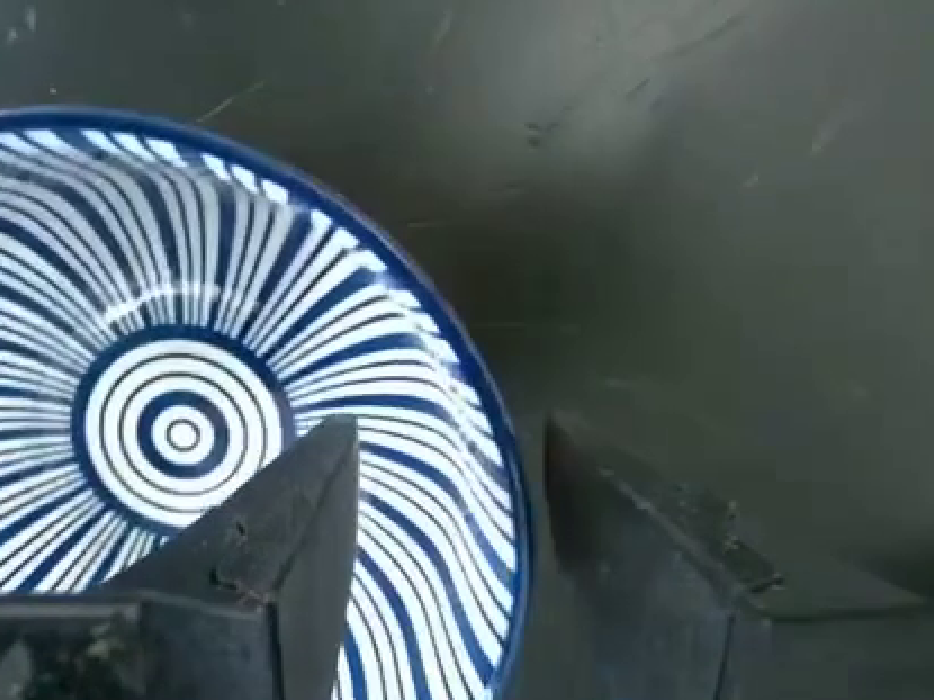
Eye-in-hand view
* **remaining TCP advance to the blue bowl located at <48, 311>:** 1.4 inches.
* **the blue bowl located at <48, 311> left/right of gripper:** Left.
* **gripper-frame vertical shift to the blue bowl located at <48, 311>:** Up: 0.3 inches.
